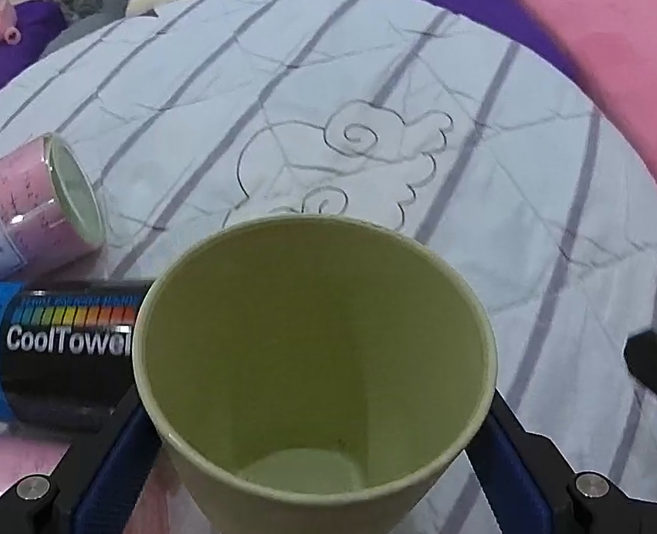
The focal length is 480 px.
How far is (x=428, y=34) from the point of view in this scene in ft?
0.978

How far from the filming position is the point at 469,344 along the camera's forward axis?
0.329 feet

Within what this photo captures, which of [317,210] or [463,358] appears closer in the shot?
[463,358]

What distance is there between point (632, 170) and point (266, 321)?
0.235 meters

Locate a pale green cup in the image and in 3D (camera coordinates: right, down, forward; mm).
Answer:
(320, 375), at (-2, 32, 138)

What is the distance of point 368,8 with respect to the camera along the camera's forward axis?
31.6 cm

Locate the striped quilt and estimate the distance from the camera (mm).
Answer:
[397,127], 256 mm

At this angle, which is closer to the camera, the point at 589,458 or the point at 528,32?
the point at 589,458

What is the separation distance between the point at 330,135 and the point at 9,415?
21.1 cm

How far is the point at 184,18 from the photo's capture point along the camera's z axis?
33.2cm

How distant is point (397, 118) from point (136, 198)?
0.505 feet

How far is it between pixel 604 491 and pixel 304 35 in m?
0.316

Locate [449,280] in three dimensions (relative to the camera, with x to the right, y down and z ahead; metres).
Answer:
(0.028, 0.003, 0.107)

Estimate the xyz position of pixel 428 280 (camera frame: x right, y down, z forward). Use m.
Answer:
(0.024, 0.003, 0.111)

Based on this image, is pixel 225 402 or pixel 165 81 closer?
pixel 225 402

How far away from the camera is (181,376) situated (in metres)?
0.108

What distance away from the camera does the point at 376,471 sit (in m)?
0.143

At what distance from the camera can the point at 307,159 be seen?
9.85 inches

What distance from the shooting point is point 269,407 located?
5.60 inches
